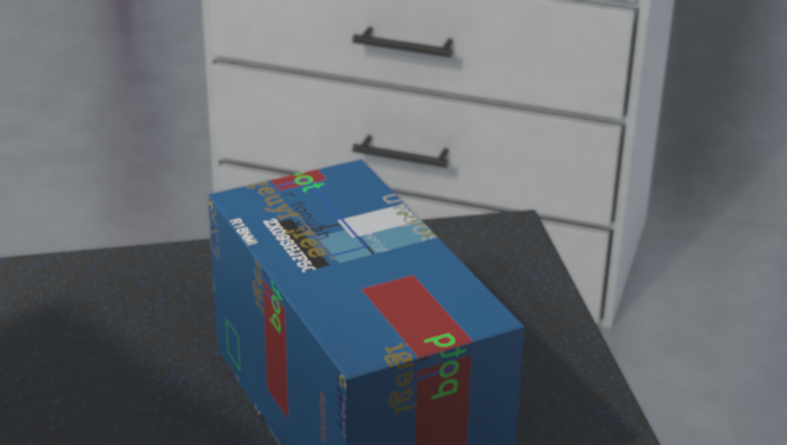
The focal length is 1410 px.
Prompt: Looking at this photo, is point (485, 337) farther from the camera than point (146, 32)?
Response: No.

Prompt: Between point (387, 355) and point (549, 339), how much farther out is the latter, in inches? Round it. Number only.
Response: 5

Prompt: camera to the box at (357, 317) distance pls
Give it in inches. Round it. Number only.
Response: 19

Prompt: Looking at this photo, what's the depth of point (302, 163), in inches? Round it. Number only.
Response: 69

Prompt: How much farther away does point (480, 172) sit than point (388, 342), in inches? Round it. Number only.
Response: 47

